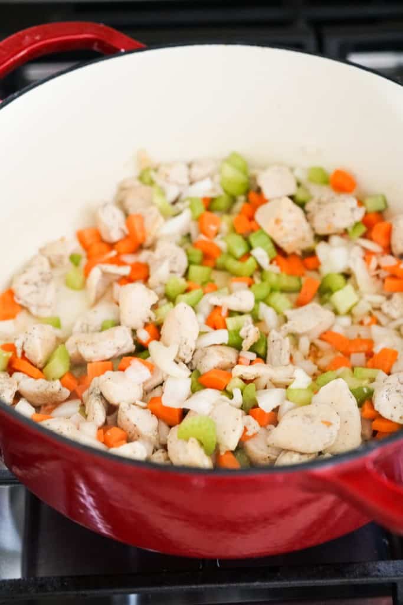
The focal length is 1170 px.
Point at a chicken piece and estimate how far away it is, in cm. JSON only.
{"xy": [345, 413], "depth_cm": 61.2}
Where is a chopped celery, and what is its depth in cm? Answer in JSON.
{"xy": [199, 431], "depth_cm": 59.2}
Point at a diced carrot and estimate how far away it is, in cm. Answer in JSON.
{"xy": [165, 411], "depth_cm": 63.3}
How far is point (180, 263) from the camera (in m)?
0.727
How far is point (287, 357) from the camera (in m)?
0.668
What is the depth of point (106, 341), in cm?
66.5
